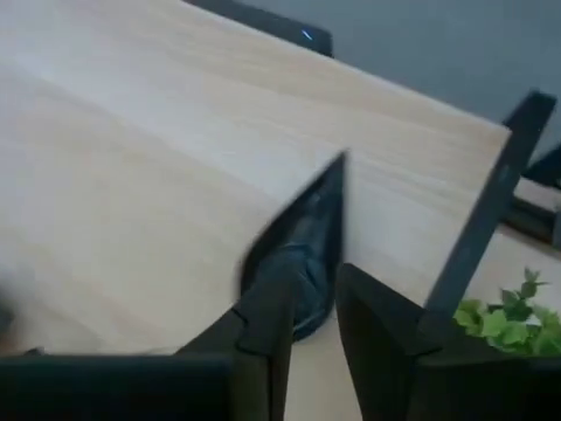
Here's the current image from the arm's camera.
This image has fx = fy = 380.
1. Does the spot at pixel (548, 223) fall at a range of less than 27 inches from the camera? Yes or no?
yes
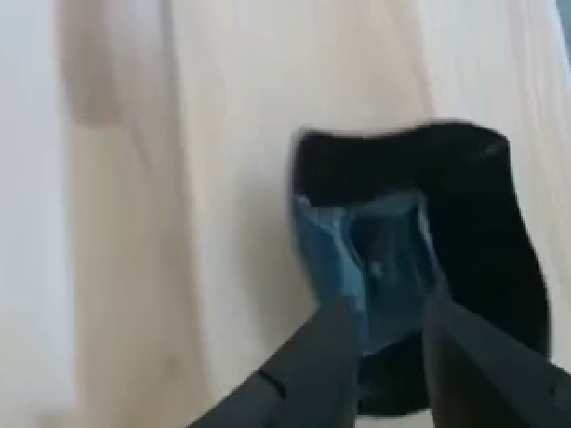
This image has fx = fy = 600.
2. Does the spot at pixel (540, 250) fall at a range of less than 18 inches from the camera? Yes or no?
yes
